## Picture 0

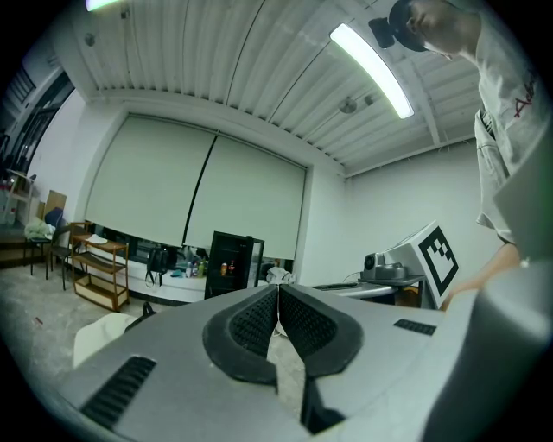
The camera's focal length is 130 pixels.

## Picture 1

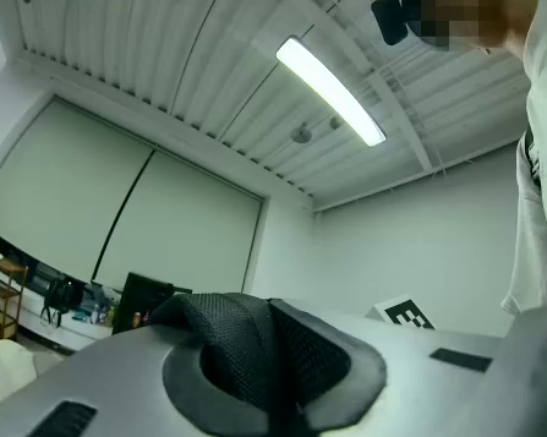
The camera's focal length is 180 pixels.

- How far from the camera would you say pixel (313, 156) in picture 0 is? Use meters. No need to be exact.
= 2.2
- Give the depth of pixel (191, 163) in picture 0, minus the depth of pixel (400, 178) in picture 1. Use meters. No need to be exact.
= -0.5
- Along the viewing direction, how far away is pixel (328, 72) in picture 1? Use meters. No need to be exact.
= 1.0
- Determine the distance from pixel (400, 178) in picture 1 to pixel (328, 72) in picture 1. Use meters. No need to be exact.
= 1.7
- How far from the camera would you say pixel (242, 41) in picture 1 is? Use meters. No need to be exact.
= 1.1
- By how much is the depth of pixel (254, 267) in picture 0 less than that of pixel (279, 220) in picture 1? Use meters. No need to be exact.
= 1.3
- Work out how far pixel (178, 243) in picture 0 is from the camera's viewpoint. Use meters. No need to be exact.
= 1.4
